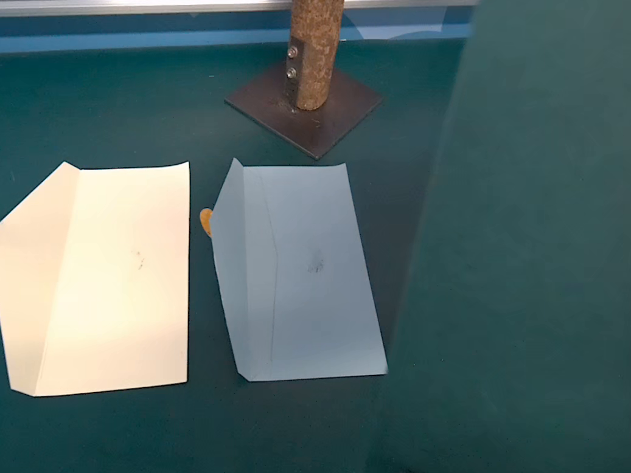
Prompt: Which is at less depth: pixel x=233, y=148 or the cream envelope at pixel x=99, y=277?
Response: The cream envelope at pixel x=99, y=277.

Prompt: please estimate depth for pixel x=208, y=402
Response: Around 29 cm.

Prompt: How far is pixel x=233, y=148 from the cream envelope at pixel x=99, y=277?
Response: Around 18 cm.

Prompt: Measure pixel x=79, y=241 to pixel x=130, y=415, straight line.
Response: Around 16 cm.

Prompt: Is pixel x=247, y=124 nearer the camera than pixel x=234, y=196, or is it the reverse?
Response: Pixel x=234, y=196.

Prompt: In terms of distance to the camera, which is greater: pixel x=79, y=241 or pixel x=130, y=415?
Response: Pixel x=79, y=241.

Prompt: how far between pixel x=247, y=124 and pixel x=234, y=196
Response: Around 11 cm.

Prompt: How far away does pixel x=99, y=13 sit from the point where this was shot?
Response: Around 44 cm.

